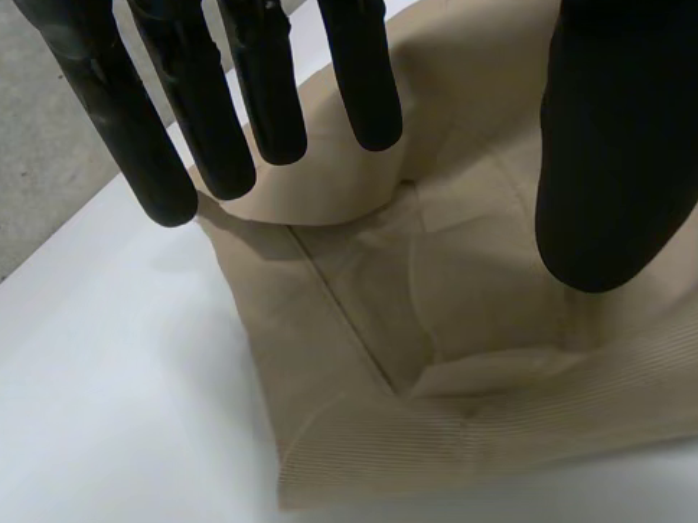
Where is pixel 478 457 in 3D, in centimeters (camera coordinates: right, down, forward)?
(2.8, 4.3, 12.4)

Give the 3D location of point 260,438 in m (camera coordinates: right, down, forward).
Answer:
(-0.026, 0.052, 0.165)

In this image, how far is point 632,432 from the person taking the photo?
111 millimetres

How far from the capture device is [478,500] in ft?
0.388

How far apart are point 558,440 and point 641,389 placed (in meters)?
0.019

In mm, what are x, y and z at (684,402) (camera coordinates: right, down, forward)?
(65, 27, 109)

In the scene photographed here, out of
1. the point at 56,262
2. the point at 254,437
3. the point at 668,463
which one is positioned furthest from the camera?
the point at 56,262

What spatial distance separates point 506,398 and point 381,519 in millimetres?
39

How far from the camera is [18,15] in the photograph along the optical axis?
0.440 meters

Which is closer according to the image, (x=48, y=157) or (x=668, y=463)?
(x=668, y=463)

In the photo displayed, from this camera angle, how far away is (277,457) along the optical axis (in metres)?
0.155

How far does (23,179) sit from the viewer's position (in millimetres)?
461

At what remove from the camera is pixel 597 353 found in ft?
0.411

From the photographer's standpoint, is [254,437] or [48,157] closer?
[254,437]

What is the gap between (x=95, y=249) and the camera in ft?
1.228

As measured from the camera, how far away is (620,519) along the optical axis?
3.99 inches

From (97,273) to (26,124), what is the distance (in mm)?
197

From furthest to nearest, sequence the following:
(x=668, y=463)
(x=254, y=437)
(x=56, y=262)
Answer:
(x=56, y=262)
(x=254, y=437)
(x=668, y=463)

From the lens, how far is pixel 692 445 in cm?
10.4

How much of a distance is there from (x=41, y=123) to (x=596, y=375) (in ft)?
1.573

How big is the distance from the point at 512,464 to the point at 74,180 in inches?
18.43

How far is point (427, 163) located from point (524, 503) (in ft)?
0.407
